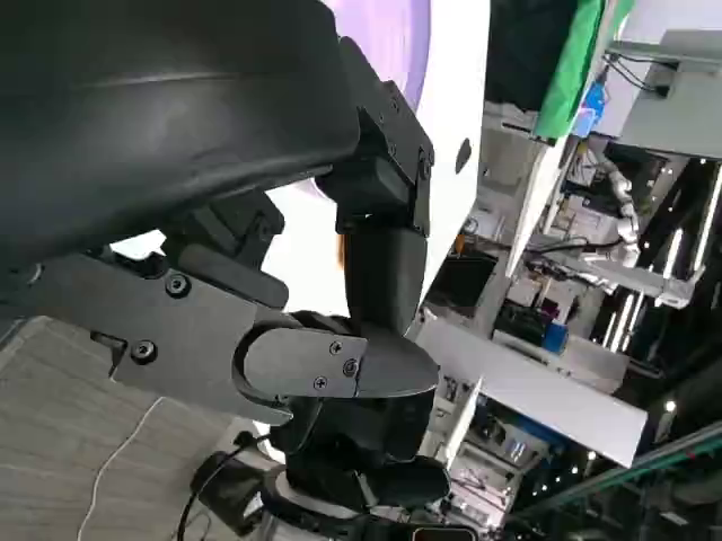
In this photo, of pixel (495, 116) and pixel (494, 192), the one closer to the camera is pixel (495, 116).
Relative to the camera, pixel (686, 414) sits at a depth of 363cm.
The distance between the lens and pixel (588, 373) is 435cm.
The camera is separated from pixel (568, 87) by 94cm.
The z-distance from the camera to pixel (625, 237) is 231cm.
